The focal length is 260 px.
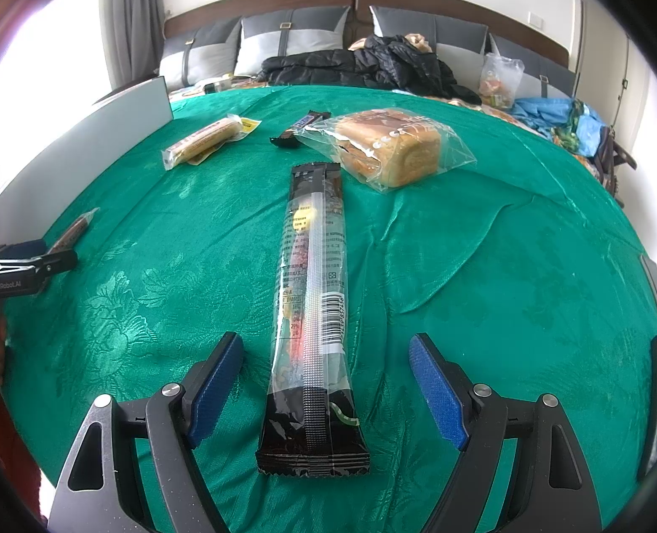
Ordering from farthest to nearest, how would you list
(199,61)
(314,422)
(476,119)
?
(199,61)
(476,119)
(314,422)

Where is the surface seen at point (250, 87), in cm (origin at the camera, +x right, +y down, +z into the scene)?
(-30.4, -71.2, 81.6)

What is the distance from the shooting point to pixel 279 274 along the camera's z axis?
136mm

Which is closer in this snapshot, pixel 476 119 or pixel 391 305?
pixel 391 305

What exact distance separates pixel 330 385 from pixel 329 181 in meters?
0.141

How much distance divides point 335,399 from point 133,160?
1.300 ft

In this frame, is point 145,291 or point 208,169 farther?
point 208,169

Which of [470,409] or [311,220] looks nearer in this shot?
[470,409]

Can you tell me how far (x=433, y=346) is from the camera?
0.099 metres

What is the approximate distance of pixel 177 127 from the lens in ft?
1.138

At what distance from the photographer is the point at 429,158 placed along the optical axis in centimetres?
19.6

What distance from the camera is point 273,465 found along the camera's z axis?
0.240 ft

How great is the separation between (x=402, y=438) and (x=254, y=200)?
0.605ft

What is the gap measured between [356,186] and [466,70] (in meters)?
1.223

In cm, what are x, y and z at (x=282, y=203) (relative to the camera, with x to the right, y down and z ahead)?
(-3.4, -4.7, 18.9)

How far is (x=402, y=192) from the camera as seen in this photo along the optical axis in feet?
0.654

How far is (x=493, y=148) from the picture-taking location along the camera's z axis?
289 mm

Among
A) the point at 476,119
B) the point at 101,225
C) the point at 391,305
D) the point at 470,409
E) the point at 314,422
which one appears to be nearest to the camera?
the point at 470,409

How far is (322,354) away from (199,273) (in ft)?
0.312

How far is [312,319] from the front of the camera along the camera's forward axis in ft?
0.366

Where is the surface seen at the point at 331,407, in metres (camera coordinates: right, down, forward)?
(0.001, 0.053, 0.088)

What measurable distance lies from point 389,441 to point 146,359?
0.128 m

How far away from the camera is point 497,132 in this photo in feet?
1.141
